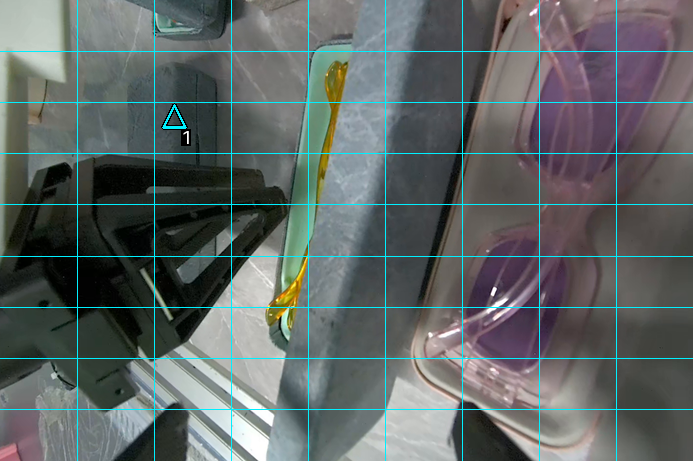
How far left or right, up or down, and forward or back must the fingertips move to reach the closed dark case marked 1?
left 8.7 cm, then up 5.8 cm, then forward 15.8 cm
